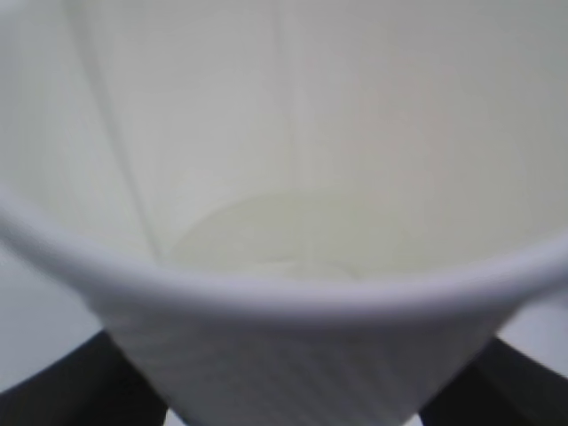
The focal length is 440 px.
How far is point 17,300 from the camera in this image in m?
0.381

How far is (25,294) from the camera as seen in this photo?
38.6 cm

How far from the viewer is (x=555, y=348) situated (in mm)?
315

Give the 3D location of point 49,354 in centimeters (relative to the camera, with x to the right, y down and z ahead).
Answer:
(-18.1, 12.0, 33.9)

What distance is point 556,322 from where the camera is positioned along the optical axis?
0.332m

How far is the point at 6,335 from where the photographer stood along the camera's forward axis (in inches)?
13.99

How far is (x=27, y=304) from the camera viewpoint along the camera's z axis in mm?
377

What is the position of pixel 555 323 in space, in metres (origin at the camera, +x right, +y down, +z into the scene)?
(0.204, 0.094, 0.331)

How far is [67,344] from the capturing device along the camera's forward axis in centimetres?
34.5

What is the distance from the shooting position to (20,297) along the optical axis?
15.09 inches

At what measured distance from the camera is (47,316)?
1.205 feet

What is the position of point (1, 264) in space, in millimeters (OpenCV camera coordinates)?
(-266, 62, 414)
